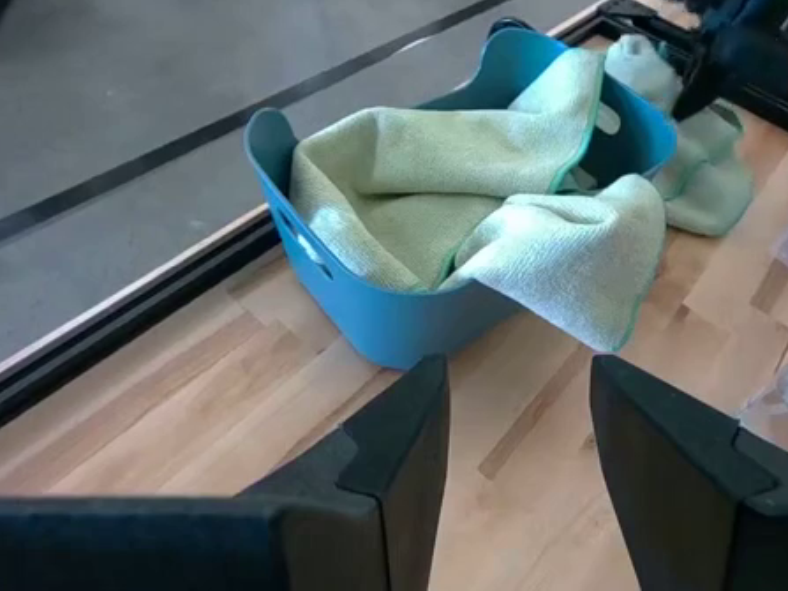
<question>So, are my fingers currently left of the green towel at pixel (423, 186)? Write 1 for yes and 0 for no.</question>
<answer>0</answer>
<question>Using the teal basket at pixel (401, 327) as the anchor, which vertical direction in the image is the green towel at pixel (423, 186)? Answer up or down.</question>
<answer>Up.</answer>
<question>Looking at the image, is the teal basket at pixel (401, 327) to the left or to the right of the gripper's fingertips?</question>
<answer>Left.</answer>
